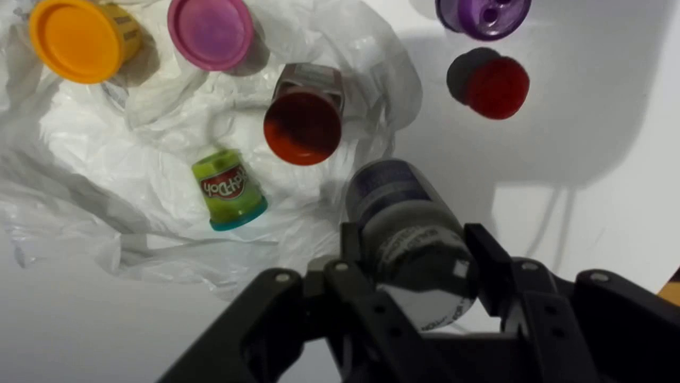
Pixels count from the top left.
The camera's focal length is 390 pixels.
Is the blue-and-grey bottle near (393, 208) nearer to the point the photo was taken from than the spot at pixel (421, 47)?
Yes
